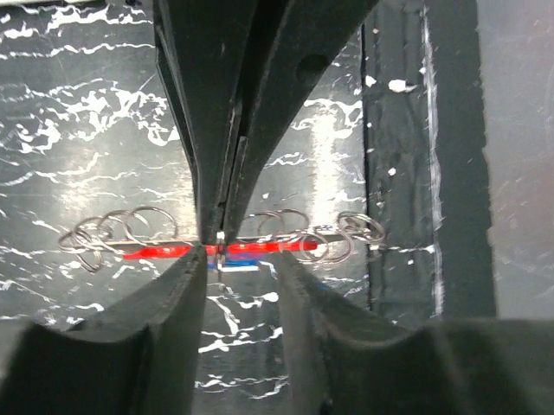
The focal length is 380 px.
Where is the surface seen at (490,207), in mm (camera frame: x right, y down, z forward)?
(208, 0, 382)

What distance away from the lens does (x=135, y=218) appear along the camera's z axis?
0.357 metres

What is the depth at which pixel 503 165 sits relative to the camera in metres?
0.388

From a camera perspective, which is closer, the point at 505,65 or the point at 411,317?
the point at 411,317

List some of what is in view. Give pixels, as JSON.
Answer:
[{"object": "keyring", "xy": [154, 252]}]

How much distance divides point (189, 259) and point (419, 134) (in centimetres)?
32.8

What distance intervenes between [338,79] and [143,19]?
0.704 feet

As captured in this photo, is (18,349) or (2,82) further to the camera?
(2,82)

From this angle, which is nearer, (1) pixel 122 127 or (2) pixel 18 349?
(2) pixel 18 349

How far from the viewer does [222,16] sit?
79 millimetres

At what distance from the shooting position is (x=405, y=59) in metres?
0.398

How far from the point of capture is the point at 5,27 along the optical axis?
0.374 meters

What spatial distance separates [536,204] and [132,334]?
42.8 cm

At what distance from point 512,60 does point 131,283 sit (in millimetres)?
447

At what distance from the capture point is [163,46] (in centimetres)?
12.8

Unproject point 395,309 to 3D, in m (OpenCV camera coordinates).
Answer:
(0.112, 0.098, 0.365)

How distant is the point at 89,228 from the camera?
352 millimetres

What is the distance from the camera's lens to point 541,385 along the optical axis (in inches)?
1.27
